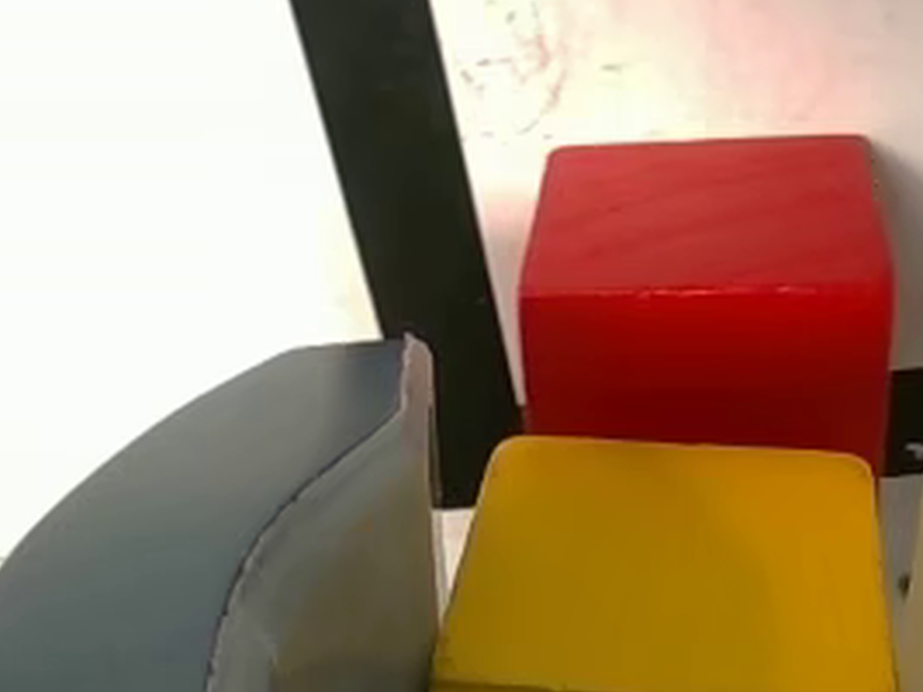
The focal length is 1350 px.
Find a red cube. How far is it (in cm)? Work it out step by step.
Pixel: (706, 295)
Opposite edges: (523, 270), (895, 303)
Size in pixels = sqrt((895 - 523)**2 + (303 - 270)**2) = 373 px
Actual size ~ 4.0 cm
Distance = focal length * actual size / size in pixels = 1350 * 4.0 / 373 = 14.5 cm
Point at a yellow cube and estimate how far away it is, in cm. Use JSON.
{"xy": [662, 652], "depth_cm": 11.6}
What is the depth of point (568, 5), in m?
0.166
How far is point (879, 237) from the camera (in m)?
0.146
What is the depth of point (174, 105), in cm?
18.3
